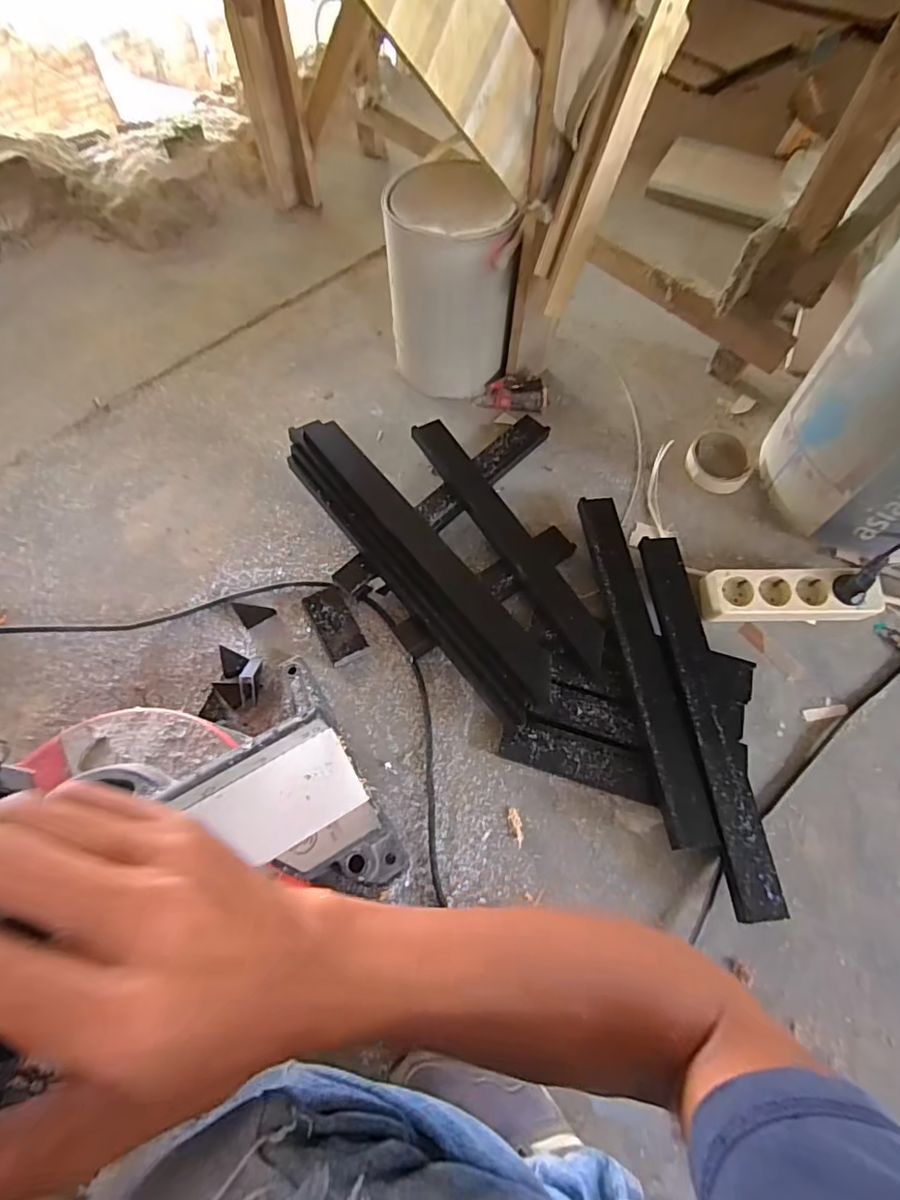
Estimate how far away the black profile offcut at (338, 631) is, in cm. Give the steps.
Edges: (316, 590), (351, 658)
Physical span: about 9.3 cm
Span in the image = sqrt((351 - 316)^2 + (658 - 590)^2) = 76 px
Focal length: about 550 px
Depth = focal length * physical span / span in the image = 550 * 9.3 / 76 = 67.3 cm
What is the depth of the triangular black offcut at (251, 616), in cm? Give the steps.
Edges: (230, 607), (276, 613)
Physical span: about 5.8 cm
Span in the image = sqrt((276 - 230)^2 + (613 - 607)^2) = 46 px
Depth = focal length * physical span / span in the image = 550 * 5.8 / 46 = 69.3 cm
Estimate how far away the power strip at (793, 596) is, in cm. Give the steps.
Edges: (699, 595), (886, 596)
Physical span: about 23.1 cm
Span in the image = sqrt((886 - 699)^2 + (596 - 595)^2) = 187 px
Depth = focal length * physical span / span in the image = 550 * 23.1 / 187 = 67.9 cm
